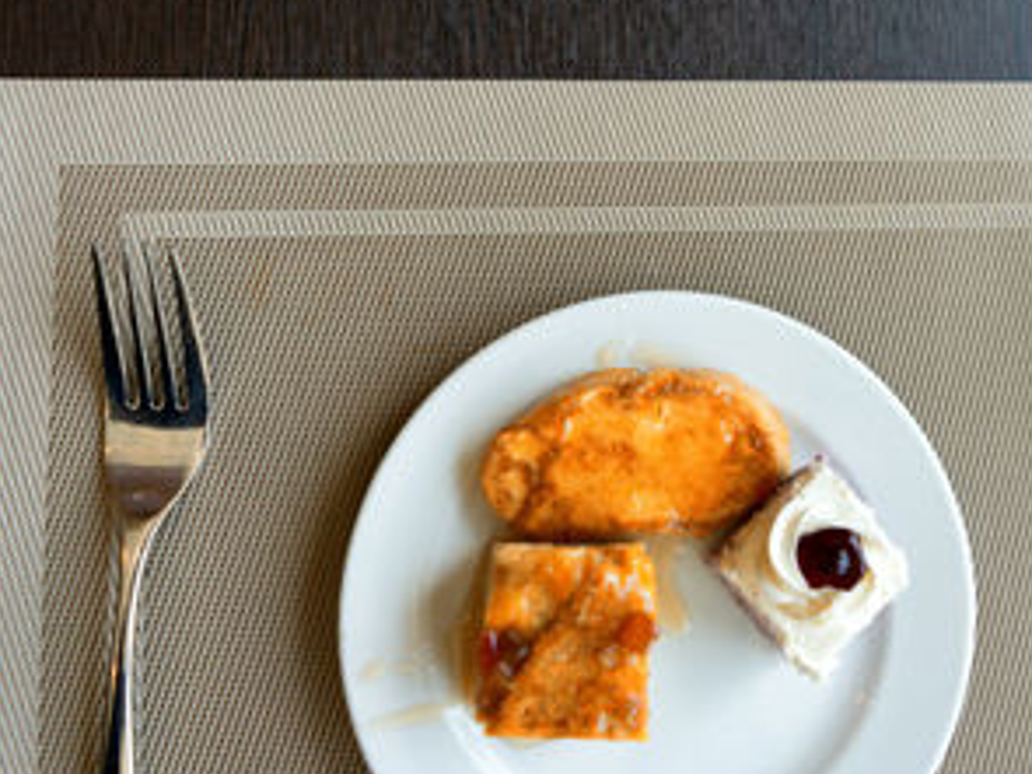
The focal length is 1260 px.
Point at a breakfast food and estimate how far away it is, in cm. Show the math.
Position in the image: (638, 457)
Edge pixels: (481, 478), (788, 436)
Span in pixels = sqrt((788 - 481)^2 + (478 - 436)^2) = 310 px
True span: about 9.0 cm
Depth = focal length * true span / span in pixels = 1260 * 9.0 / 310 = 36.6 cm
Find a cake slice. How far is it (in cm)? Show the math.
Position in the image: (813, 569)
Edge pixels: (806, 467), (820, 677)
Span in pixels = sqrt((820 - 806)^2 + (677 - 467)^2) = 210 px
True span: about 6.0 cm
Depth = focal length * true span / span in pixels = 1260 * 6.0 / 210 = 36.0 cm
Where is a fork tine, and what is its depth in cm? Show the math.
Position in the image: (141, 323)
Edge pixels: (131, 243), (152, 408)
Span in pixels = sqrt((152 - 131)^2 + (408 - 243)^2) = 166 px
True span: about 5.1 cm
Depth = focal length * true span / span in pixels = 1260 * 5.1 / 166 = 38.7 cm
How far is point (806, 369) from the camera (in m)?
0.38
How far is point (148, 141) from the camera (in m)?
0.39
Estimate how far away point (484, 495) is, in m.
0.37
